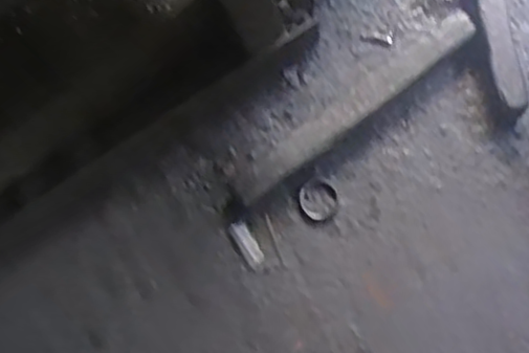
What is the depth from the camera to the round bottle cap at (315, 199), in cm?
81.8
